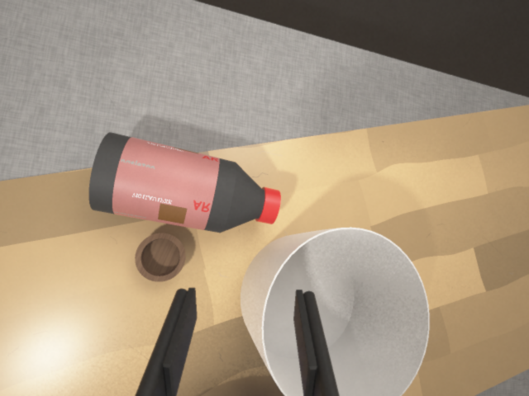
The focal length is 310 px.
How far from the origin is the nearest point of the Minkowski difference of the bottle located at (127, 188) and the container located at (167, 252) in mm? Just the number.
10
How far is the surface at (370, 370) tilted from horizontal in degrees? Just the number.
87
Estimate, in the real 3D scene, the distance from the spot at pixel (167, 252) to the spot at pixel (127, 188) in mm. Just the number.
76
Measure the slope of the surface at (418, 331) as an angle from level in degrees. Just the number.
88
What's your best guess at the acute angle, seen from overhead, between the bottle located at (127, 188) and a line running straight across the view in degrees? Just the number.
10
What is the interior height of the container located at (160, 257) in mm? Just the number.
14
